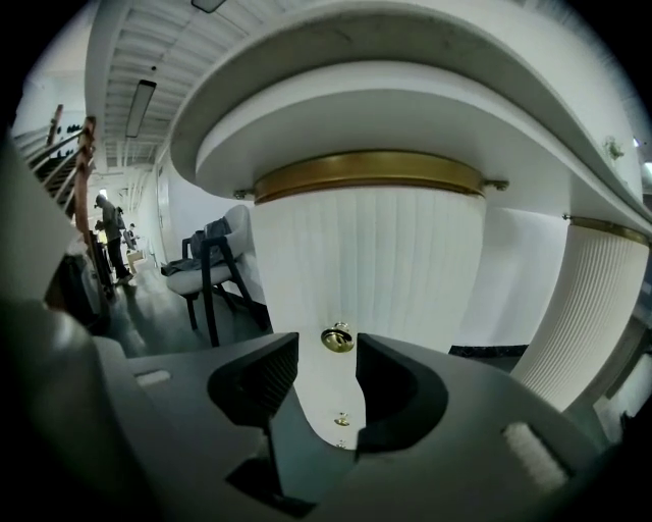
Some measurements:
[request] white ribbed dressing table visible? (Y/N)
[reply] Y
